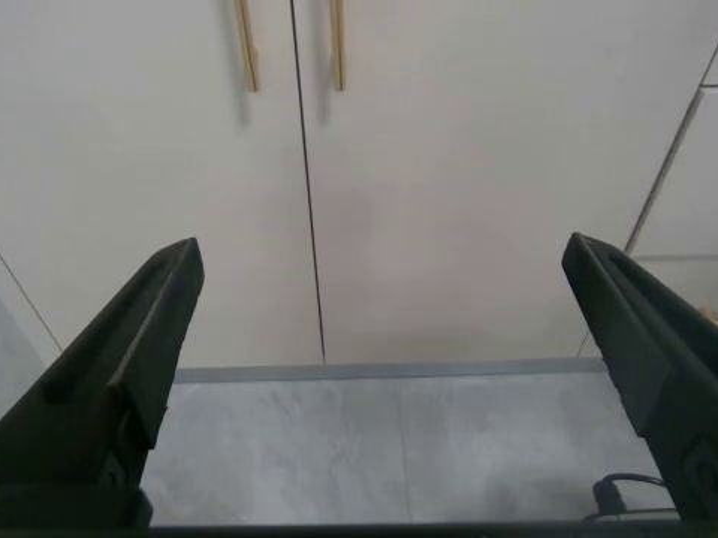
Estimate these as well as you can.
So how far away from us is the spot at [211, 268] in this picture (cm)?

62.7 cm

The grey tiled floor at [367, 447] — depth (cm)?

77.3 cm

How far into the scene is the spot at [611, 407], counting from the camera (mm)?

831 mm

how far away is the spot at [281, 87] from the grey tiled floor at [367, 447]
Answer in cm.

55.7 cm

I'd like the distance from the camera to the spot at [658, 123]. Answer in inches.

20.5 in

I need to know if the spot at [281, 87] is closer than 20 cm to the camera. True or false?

false

